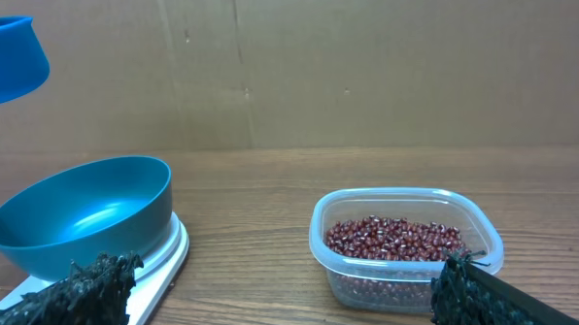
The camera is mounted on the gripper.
The distance between the camera and the spot at column 40, row 166 comes out to 655 mm.
In this image, the depth of the spot at column 571, row 278 is roughly 302 mm.
Of the spot at column 404, row 313 and the spot at column 379, row 44, the one sitting further away is the spot at column 379, row 44.
The spot at column 365, row 145 sits 613 mm from the camera.
The direct distance between the spot at column 571, row 278 and the spot at column 404, row 313 works out to 171 mm.
The real-world distance between the spot at column 365, row 145 and the spot at column 40, row 166 is approximately 675 mm.
The spot at column 533, row 86 sits 527 mm from the camera.
